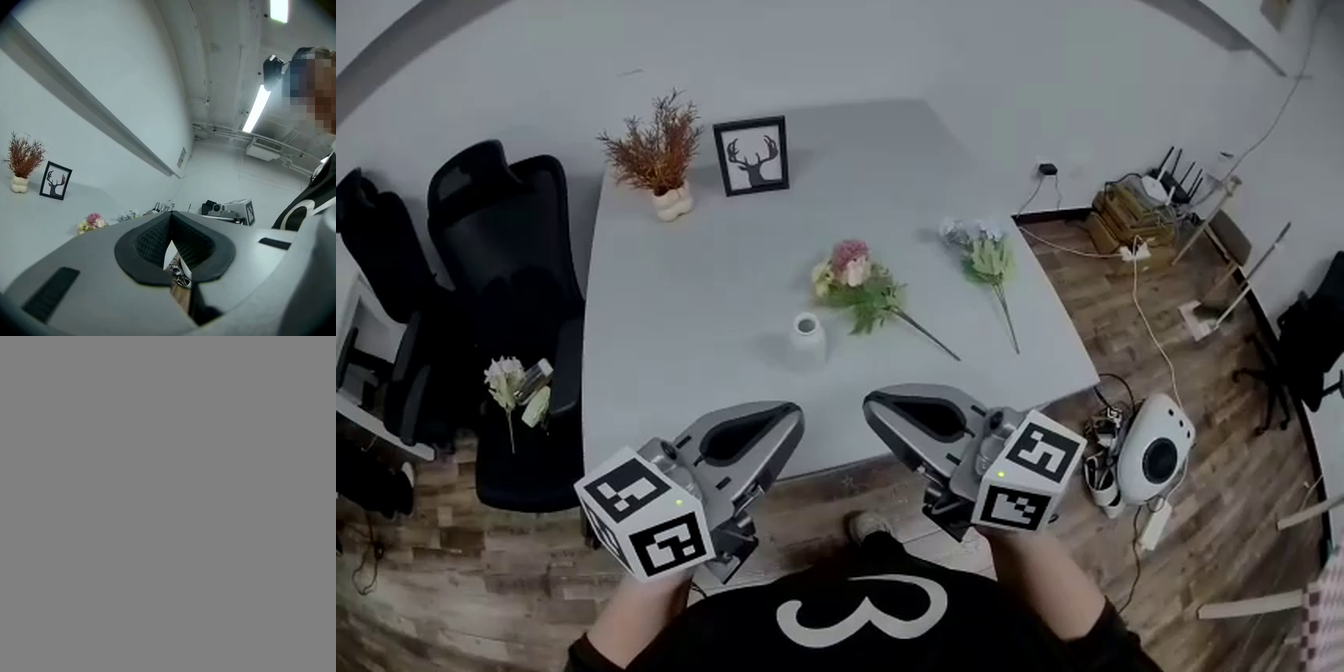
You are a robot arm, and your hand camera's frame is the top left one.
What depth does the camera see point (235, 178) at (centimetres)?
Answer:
The camera is 266 cm from point (235, 178).
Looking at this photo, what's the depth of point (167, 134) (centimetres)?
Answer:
That's 169 cm.
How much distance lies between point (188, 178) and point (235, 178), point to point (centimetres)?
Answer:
About 147 cm, straight-line.
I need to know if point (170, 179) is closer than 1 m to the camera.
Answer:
No
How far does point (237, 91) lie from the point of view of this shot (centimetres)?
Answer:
143 cm.
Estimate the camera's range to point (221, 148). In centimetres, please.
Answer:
Close to 315 cm.
